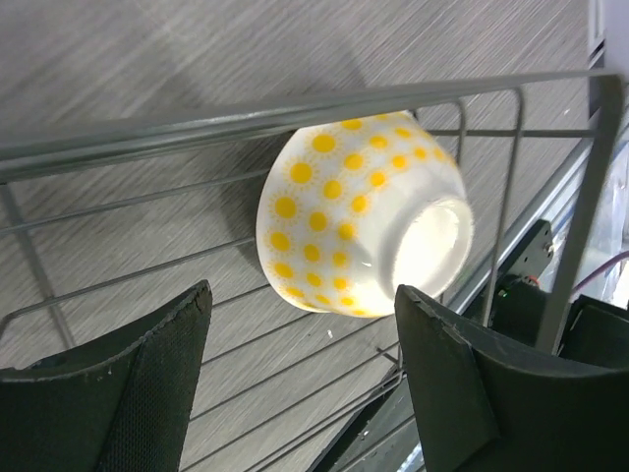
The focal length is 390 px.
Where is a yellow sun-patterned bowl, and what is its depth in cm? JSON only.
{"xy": [366, 213], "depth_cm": 15.5}
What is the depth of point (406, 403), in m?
0.38
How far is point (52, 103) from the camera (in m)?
0.14
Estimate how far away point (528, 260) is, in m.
0.41
